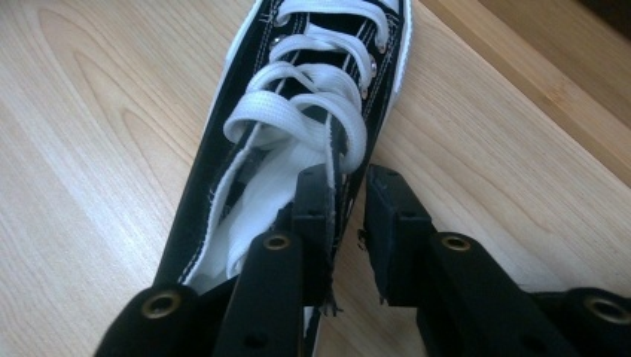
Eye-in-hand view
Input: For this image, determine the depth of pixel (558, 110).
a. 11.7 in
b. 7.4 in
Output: b
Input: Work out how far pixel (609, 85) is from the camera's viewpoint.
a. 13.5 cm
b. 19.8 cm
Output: b
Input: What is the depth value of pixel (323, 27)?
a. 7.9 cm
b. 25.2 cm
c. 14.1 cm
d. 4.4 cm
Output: c
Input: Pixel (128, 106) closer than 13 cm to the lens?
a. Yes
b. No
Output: b
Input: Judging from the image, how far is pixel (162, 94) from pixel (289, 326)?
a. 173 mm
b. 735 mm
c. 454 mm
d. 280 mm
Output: a
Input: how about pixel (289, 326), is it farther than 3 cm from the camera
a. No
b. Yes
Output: b
